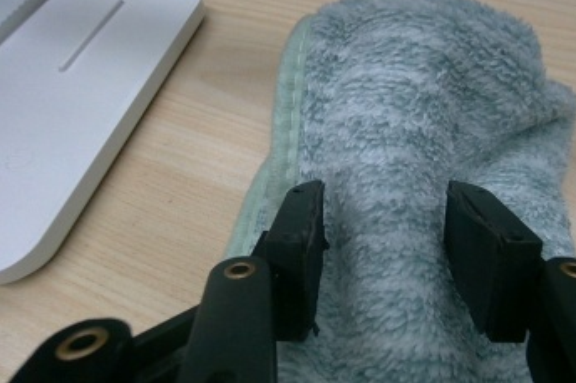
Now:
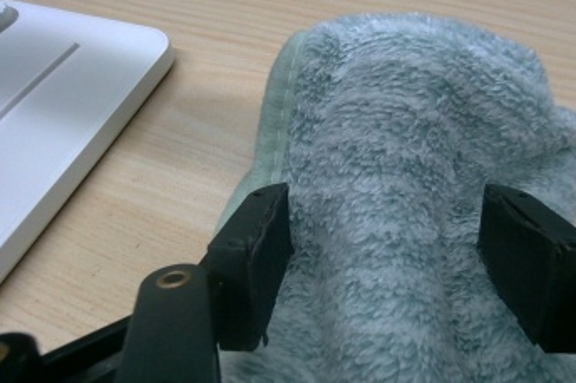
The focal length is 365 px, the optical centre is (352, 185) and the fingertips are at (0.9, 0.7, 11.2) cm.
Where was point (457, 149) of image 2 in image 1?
[455, 121]
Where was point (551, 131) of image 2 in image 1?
[543, 104]
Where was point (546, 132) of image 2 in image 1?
[539, 106]
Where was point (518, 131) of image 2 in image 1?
[512, 104]
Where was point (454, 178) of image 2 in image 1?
[452, 148]
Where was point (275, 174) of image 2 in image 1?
[291, 152]
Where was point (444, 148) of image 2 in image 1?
[444, 119]
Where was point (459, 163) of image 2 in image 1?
[456, 134]
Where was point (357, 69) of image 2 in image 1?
[360, 46]
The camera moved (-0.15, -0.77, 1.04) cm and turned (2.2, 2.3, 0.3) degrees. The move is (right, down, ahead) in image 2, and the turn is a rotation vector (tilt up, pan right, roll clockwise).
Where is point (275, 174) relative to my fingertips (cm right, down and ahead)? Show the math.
In image 1: (291, 152)
Lens distortion: small
With the camera's turn undone = (291, 152) rotated by (-2.2, -2.3, -0.3) degrees = (276, 166)
Shift in y = 166 - 174 = -8 px, too small to triangulate
Estimated depth ~ 11.2 cm
Right of the camera = (x - centre x) * depth / focal length = (275 - 352) * 11.2 / 365 = -2.4 cm
Down from the camera = (y - centre y) * depth / focal length = (174 - 185) * 11.2 / 365 = -0.3 cm
Offset = (right, down, depth) - fingertips = (-2.4, -0.3, 11.2) - (0.9, 0.7, 11.2) = (-3.3, -1.0, 0.0) cm
Is that point where the fingertips would close? maybe
